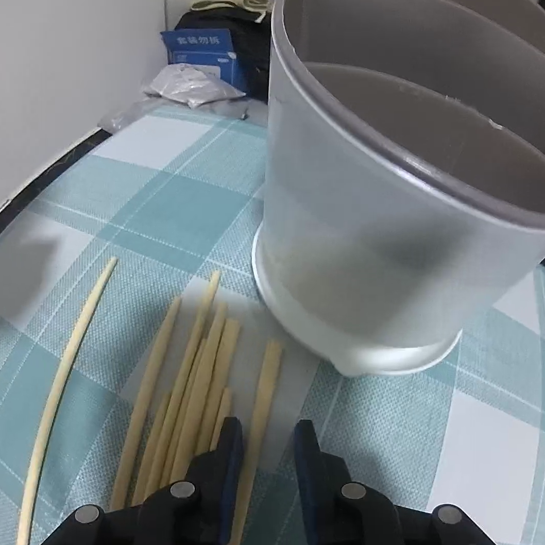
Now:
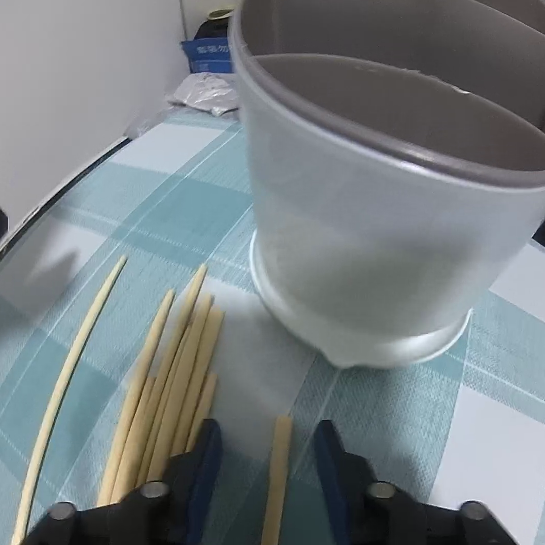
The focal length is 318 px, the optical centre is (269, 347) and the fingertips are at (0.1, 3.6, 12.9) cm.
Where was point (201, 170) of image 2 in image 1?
[191, 167]
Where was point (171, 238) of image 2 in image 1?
[163, 239]
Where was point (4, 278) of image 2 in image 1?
out of view
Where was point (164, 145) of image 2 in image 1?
[151, 139]
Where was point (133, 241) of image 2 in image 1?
[123, 241]
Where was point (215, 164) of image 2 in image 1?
[206, 161]
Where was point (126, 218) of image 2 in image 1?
[114, 216]
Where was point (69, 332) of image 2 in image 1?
[59, 340]
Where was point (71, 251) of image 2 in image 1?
[56, 250]
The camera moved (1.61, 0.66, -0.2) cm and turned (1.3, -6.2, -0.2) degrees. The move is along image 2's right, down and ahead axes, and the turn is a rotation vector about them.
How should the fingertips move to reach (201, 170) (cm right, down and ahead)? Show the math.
In image 1: (191, 167)
Lens distortion: significant, but it mostly cancels in the depth
Without the rotation = (191, 167) rotated by (-1.3, 6.2, 0.2) degrees = (228, 180)
Disparity in x = 228 - 201 = 27 px
Pixels from centre = 228 - 269 = -41 px
Depth = (focal length × move right - pixels from centre × move ahead) / disparity = (318 × 1.61 - (-41) × (-0.2)) / 27 = (511.98 - 8.2) / 27 = 503.78 / 27 = 18.7 cm
Right of the camera ≈ -4.6 cm
Down from the camera ≈ -11.9 cm
From the fingertips = (right, down, depth) - fingertips = (-4.6, -11.9, 18.7) - (0.1, 3.6, 12.9) = (-4.7, -15.5, 5.8) cm
Between the fingers? no
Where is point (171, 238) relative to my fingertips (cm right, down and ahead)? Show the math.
In image 1: (163, 239)
Lens distortion: significant, but it mostly cancels in the depth
Without the rotation = (163, 239) rotated by (-1.3, 6.2, 0.2) degrees = (201, 250)
Disparity in x = 201 - 171 = 30 px
Pixels from centre = 201 - 269 = -68 px
Depth = (focal length × move right - pixels from centre × move ahead) / disparity = (318 × 1.61 - (-68) × (-0.2)) / 30 = (511.98 - 13.6) / 30 = 498.38 / 30 = 16.6 cm
Right of the camera ≈ -5.6 cm
Down from the camera ≈ -6.1 cm
From the fingertips = (right, down, depth) - fingertips = (-5.6, -6.1, 16.6) - (0.1, 3.6, 12.9) = (-5.7, -9.7, 3.7) cm
Between the fingers? no
